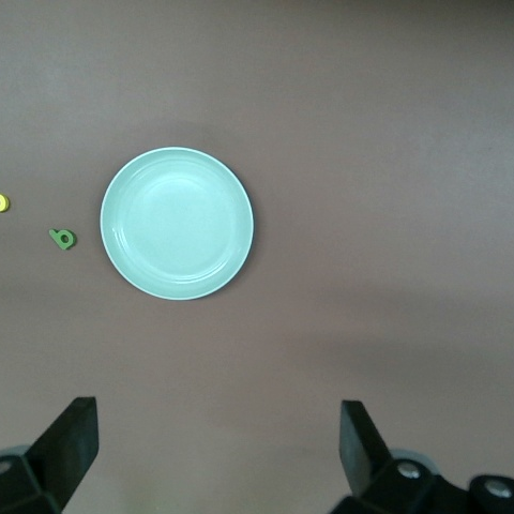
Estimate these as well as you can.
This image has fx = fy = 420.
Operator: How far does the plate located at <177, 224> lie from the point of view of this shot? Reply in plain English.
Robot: The plate located at <177, 224> is at a depth of 55.8 cm.
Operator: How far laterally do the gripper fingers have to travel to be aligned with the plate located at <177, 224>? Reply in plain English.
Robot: The left/right gap between the gripper fingers and the plate located at <177, 224> measures 8.3 cm left.
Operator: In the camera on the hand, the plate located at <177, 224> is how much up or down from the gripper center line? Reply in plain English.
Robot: The up/down move of the end effector in its own frame that lines it up with the plate located at <177, 224> is 6.0 cm up.
